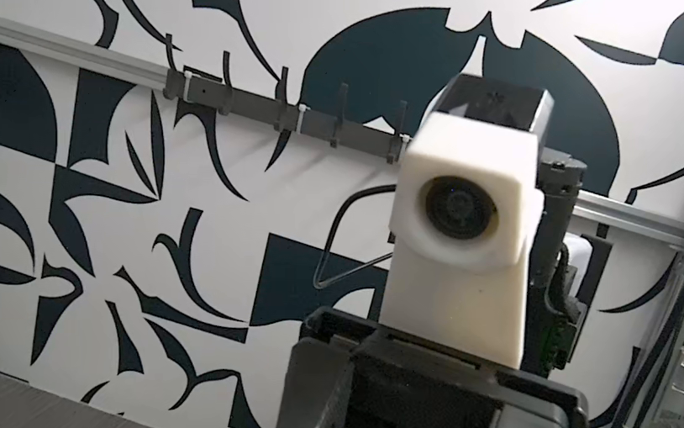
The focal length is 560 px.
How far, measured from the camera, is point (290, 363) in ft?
0.549

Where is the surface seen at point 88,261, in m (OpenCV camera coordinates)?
(-0.375, 0.072, 0.859)

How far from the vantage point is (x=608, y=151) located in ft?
2.352

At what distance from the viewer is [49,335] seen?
880 mm

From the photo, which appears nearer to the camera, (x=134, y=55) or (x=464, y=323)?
(x=464, y=323)

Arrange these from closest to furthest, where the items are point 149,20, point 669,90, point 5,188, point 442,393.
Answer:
point 442,393 → point 669,90 → point 149,20 → point 5,188

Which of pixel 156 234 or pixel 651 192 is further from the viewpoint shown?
pixel 156 234

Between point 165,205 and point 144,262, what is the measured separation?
8.7 cm

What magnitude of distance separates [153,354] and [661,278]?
731 mm

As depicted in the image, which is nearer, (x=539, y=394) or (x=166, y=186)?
(x=539, y=394)

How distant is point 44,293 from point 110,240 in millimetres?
138

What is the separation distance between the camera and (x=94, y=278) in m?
0.860

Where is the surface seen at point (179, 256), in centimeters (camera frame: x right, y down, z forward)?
(-23.4, 6.3, 83.6)

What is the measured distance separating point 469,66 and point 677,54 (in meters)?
0.250

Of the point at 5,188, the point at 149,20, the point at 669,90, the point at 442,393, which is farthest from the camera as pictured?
the point at 5,188

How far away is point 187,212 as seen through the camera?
82.7 centimetres

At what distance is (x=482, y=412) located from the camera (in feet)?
0.534

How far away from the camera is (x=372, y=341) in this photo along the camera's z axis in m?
0.184

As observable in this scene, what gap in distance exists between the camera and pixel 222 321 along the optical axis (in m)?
0.835

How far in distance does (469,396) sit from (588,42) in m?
0.659

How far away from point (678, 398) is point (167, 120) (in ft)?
2.542

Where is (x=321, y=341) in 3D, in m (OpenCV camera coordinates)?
(-0.006, 0.041, 0.185)

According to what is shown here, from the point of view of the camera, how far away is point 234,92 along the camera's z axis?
2.521ft
